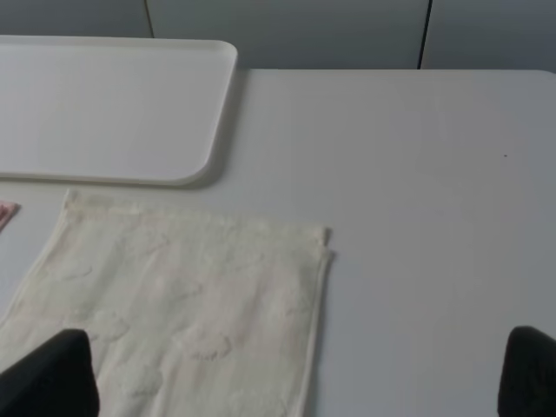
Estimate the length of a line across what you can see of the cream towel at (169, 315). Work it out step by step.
Real size ≈ 24.9 cm
Edges: (15, 294), (314, 335)
Size in the image = √((314 - 15)² + (335 - 294)²) = 302 px
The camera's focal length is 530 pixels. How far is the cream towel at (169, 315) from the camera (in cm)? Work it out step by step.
Distance = focal length · real size / size in the image = 530 · 24.9 / 302 = 43.7 cm
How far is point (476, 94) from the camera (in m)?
0.620
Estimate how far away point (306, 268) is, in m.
0.455
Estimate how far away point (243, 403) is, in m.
0.375
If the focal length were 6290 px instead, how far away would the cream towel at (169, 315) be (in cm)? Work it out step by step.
Distance = focal length · real size / size in the image = 6290 · 24.9 / 302 = 518.6 cm
